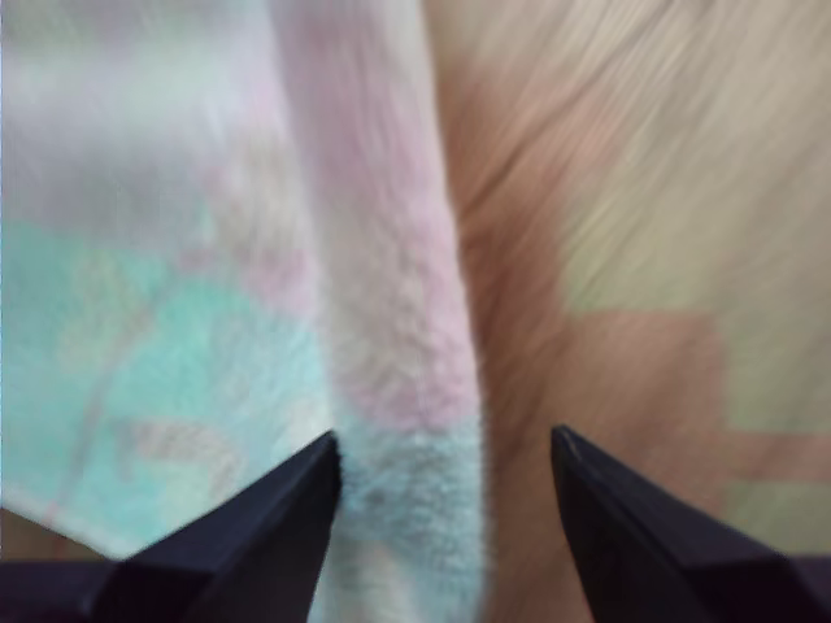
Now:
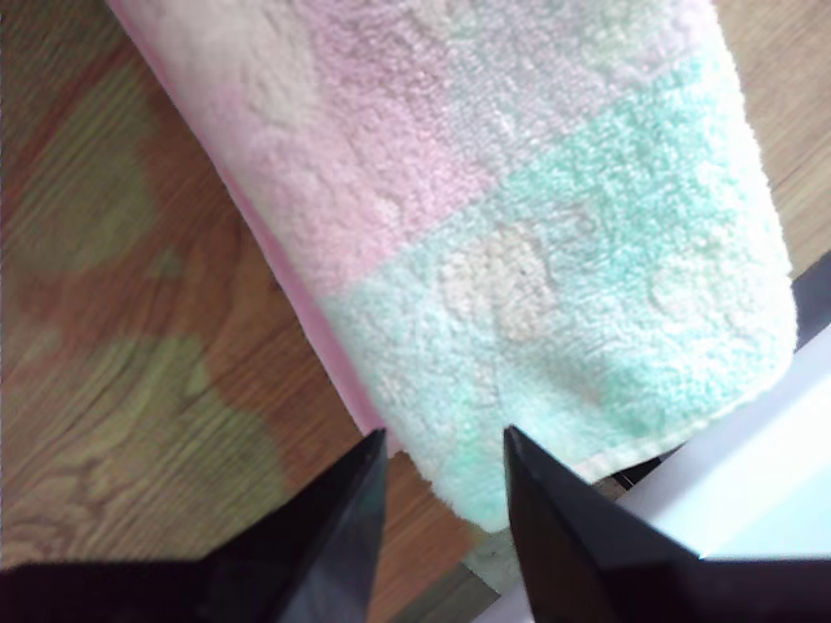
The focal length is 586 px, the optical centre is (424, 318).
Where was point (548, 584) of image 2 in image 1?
on the gripper
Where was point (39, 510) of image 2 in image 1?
out of view
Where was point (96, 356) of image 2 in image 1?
out of view
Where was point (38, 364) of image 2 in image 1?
out of view
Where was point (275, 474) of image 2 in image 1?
out of view
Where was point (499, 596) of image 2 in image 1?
out of view
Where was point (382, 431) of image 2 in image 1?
on the gripper
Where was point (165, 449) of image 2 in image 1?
out of view
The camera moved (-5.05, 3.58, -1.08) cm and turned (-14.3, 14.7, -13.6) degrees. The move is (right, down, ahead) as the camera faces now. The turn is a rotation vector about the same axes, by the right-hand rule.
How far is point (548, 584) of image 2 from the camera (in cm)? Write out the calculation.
Same point in image 1: it moves with the camera, so can't triangulate
Depth ≈ 9.8 cm
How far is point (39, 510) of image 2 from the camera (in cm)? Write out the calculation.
Same point in image 1: out of view, so can't triangulate
Depth ≈ 19.2 cm
